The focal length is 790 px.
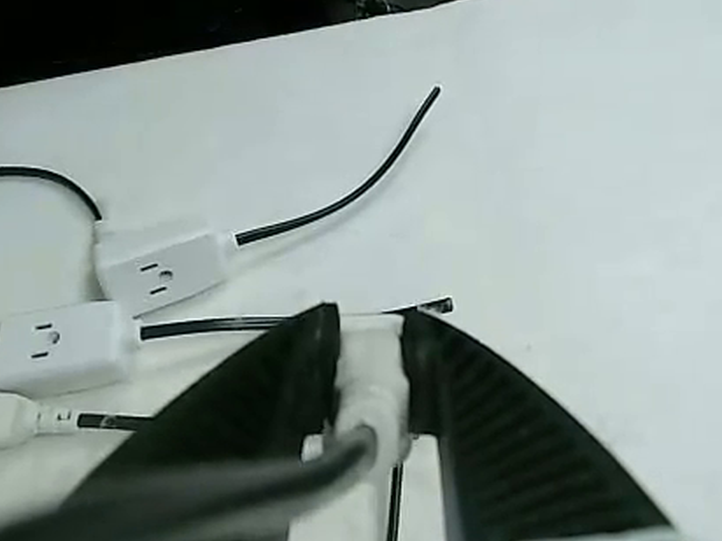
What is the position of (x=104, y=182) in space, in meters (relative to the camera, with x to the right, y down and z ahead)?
(-0.130, -0.045, 0.405)

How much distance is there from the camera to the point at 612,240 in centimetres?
34.0

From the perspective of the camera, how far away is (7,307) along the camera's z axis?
360mm

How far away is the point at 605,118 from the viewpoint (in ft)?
1.279

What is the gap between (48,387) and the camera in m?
0.313

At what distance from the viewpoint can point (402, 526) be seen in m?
0.274

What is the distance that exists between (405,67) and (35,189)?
0.669ft

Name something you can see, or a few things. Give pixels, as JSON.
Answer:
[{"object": "plug", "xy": [370, 387]}]

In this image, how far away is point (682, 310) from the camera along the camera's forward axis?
1.030ft

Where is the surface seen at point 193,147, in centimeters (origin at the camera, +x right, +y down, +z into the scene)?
(-8.7, -6.4, 41.3)

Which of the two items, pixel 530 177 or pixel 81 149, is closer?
pixel 530 177

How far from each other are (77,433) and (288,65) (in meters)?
0.234

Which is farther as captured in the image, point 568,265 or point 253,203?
point 253,203

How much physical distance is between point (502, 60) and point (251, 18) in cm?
31.3

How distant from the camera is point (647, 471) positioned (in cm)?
27.5

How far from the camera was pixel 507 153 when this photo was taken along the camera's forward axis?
38.3cm

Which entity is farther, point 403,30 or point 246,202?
point 403,30

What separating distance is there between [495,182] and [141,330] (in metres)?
0.171
